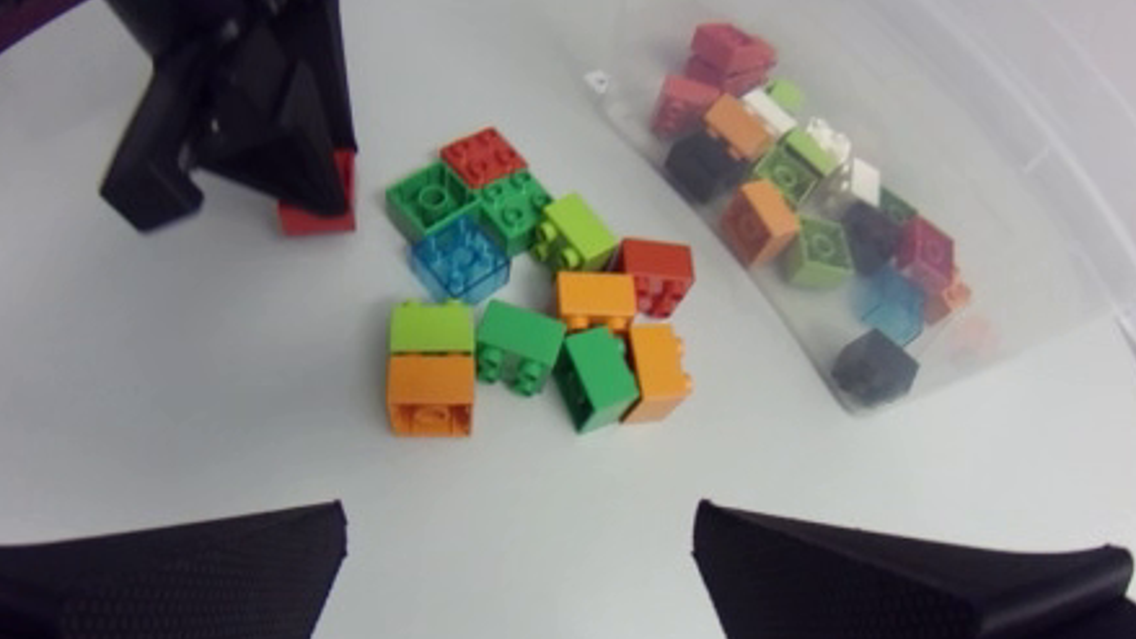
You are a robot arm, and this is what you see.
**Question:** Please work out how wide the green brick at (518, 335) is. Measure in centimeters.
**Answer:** About 3.1 cm

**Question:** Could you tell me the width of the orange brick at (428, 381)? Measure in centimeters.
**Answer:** About 3.0 cm

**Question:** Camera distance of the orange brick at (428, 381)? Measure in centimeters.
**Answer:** About 21.0 cm

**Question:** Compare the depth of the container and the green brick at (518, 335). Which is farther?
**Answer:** The green brick

